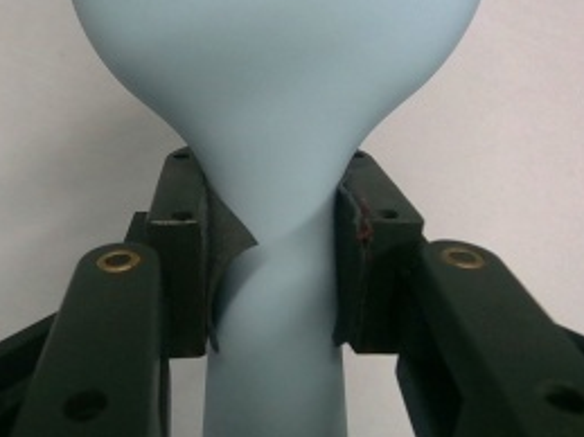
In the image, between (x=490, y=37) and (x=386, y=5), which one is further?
(x=490, y=37)

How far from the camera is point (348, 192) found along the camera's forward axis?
0.294ft

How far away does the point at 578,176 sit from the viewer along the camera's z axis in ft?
0.65

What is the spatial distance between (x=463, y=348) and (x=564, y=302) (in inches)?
5.45

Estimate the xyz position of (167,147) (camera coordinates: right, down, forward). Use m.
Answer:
(-0.041, -0.023, 0.158)

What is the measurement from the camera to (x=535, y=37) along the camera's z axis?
214 mm

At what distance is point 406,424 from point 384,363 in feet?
0.06

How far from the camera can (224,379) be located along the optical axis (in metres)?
0.09

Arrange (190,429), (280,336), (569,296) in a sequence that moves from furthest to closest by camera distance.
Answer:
(569,296)
(190,429)
(280,336)

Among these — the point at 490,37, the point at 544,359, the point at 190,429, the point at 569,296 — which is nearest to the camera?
the point at 544,359

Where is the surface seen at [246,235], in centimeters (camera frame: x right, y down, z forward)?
(-0.9, 0.3, 9.0)

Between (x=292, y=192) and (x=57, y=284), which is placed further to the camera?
(x=57, y=284)

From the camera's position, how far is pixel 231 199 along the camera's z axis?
90 mm

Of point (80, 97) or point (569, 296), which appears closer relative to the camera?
point (80, 97)

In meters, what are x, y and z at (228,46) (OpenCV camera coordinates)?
(-0.009, -0.026, 0.072)

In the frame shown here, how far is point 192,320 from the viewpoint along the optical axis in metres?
0.08

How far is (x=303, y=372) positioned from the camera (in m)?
0.09

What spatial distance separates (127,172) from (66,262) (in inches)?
1.33

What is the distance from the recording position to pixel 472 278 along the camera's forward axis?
0.248 ft

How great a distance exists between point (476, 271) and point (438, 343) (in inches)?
0.59

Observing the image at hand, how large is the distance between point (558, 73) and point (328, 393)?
18.3cm

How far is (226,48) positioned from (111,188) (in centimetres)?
9.1

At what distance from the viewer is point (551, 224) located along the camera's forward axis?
188 millimetres
